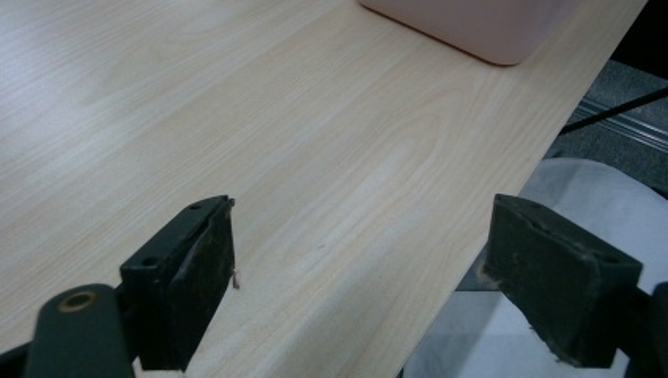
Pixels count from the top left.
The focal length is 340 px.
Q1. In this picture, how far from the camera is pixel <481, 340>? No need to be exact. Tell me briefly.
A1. Pixel <481, 340> sits 23 centimeters from the camera.

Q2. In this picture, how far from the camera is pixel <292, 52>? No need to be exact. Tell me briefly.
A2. Pixel <292, 52> sits 25 centimeters from the camera.

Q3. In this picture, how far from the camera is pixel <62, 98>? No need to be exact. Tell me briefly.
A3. Pixel <62, 98> sits 22 centimeters from the camera.

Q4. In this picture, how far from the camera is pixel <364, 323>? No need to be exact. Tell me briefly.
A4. Pixel <364, 323> sits 14 centimeters from the camera.

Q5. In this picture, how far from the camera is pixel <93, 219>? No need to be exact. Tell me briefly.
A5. Pixel <93, 219> sits 17 centimeters from the camera.

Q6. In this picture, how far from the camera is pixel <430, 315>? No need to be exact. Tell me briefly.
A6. Pixel <430, 315> sits 15 centimeters from the camera.

